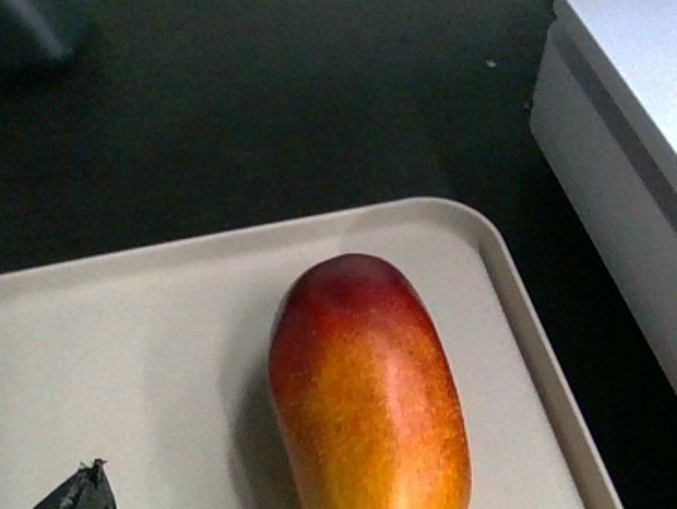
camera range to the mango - 22 cm
